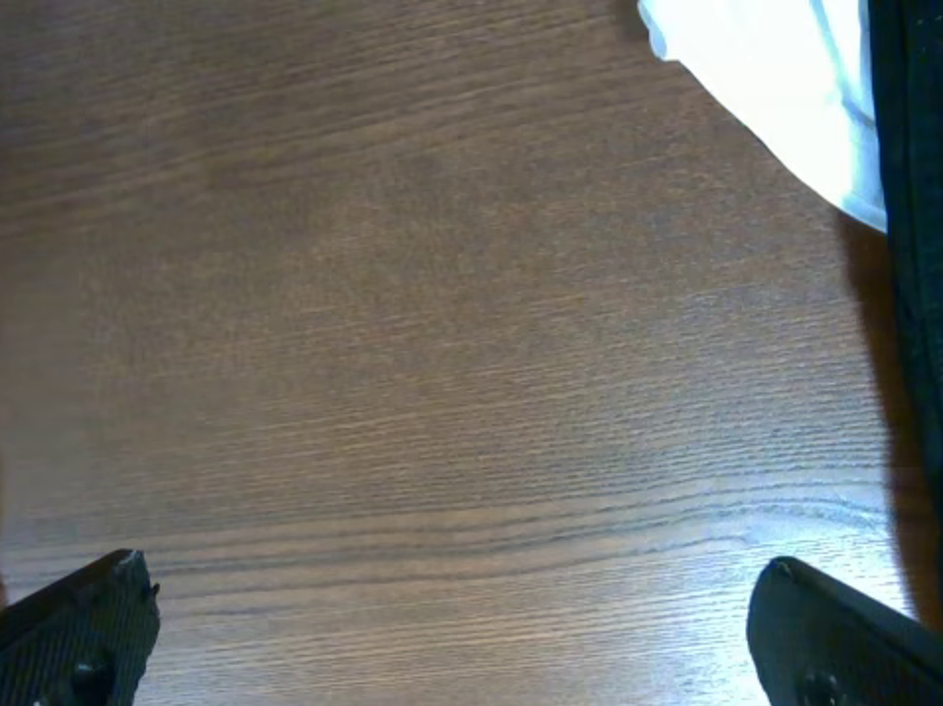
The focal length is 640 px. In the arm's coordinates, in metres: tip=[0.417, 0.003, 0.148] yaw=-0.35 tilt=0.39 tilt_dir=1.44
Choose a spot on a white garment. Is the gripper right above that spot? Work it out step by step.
White garment: pixel (776, 52)
Going straight down, the gripper lands at: (490, 420)
Offset right in the picture ≈ 0.102 m
Offset up in the picture ≈ 0.135 m
Picture right, in the arm's axes = (cos(yaw), sin(yaw)) = (cos(-0.35), sin(-0.35)) = (0.939, -0.343)
Picture up, in the arm's axes = (-sin(yaw), cos(yaw)) = (0.343, 0.939)
Move = offset right × picture right + offset up × picture up = 0.102 × (0.939, -0.343) + 0.135 × (0.343, 0.939) = (0.142, 0.092) m
Target = tip + move = (0.417, 0.003) + (0.142, 0.092) = (0.559, 0.095) m
Distance to move = √(0.142² + 0.092²) = 0.169 m
Lined up (within 0.02 m)? 0.169 ≥ 0.02, so no
